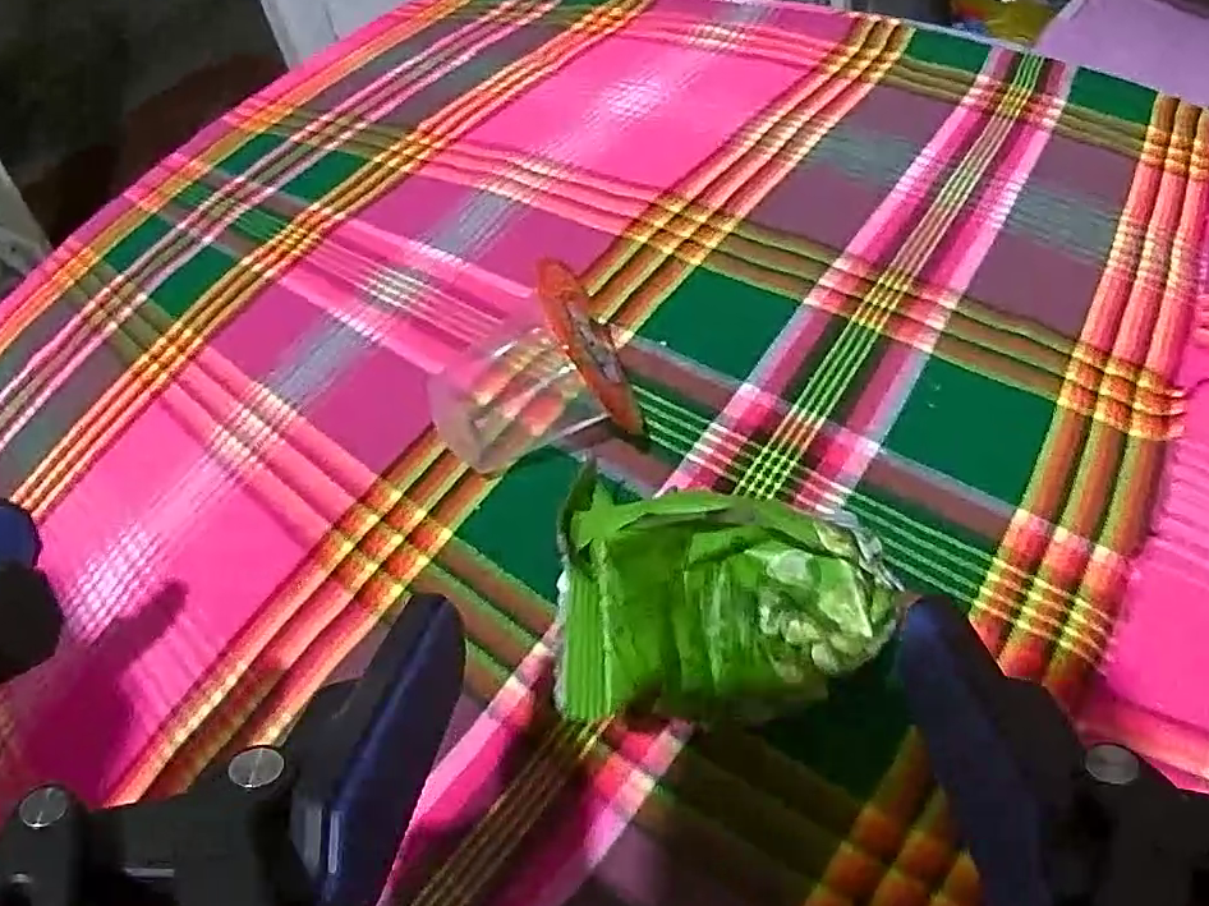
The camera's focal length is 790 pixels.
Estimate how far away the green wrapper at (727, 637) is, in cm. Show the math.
True size: about 4.1 cm
Edge pixels: (725, 715), (732, 497)
Size in the image = sqrt((732 - 725)^2 + (715 - 497)^2) = 218 px
Distance from the camera = focal length * true size / size in the image = 790 * 4.1 / 218 = 14.9 cm
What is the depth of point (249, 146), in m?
0.355
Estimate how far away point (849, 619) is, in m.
0.133
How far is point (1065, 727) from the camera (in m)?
0.082
